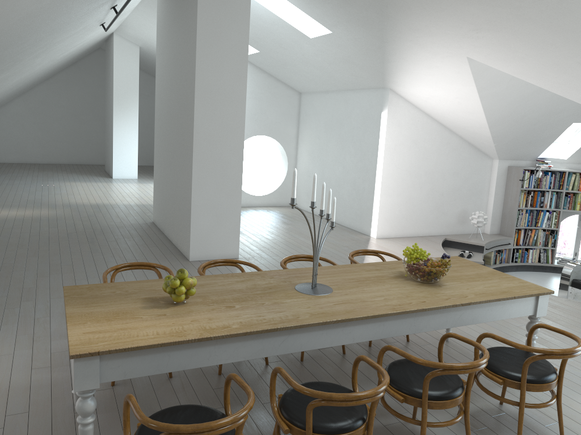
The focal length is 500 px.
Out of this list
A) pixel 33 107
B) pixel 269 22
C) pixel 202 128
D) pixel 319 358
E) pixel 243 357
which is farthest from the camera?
pixel 33 107

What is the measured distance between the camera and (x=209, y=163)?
669cm

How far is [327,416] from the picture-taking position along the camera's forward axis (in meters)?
2.51

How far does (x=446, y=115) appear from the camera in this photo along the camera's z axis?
28.1 ft

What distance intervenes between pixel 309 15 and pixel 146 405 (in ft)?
18.3

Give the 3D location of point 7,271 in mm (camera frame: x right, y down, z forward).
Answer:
(-3319, 813, 5902)

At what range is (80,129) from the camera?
58.7 ft

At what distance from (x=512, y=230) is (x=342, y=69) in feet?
15.0

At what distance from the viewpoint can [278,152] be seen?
2607cm

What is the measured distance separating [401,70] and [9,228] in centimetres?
658

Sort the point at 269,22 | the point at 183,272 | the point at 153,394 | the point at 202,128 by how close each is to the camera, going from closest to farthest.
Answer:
the point at 183,272 → the point at 153,394 → the point at 202,128 → the point at 269,22

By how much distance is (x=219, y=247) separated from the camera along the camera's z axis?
6955 mm

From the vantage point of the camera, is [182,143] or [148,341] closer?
[148,341]

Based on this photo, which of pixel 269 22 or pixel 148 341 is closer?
pixel 148 341

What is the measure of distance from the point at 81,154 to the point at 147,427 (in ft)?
56.9

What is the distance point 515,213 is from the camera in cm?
968

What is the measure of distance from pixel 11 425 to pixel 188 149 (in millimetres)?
4263

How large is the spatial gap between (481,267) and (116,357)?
3.12m

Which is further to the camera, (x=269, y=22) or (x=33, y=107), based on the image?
(x=33, y=107)

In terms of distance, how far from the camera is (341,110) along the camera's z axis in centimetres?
989

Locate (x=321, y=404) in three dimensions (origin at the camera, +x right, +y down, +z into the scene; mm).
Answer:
(141, 924, 2294)

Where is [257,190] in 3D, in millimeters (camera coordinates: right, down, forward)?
(-931, -333, 14113)

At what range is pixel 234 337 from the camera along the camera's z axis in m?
2.73
